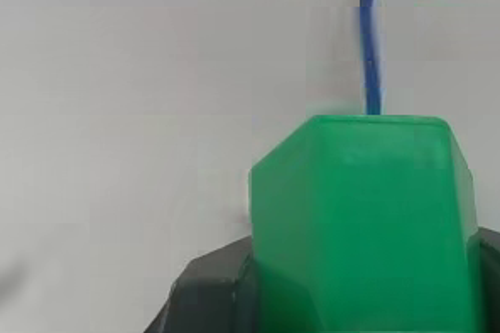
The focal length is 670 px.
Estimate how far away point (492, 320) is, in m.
0.079
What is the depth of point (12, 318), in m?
0.099
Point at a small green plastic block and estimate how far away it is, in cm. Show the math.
Location: (360, 200)
Opposite edges: (257, 263), (476, 248)
Apparent size = sqrt((476 - 257)^2 + (263 - 248)^2) = 220 px
Physical size ≈ 2.8 cm
Distance = focal length * physical size / apparent size = 670 * 2.8 / 220 = 8.5 cm
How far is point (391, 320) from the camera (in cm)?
7.6
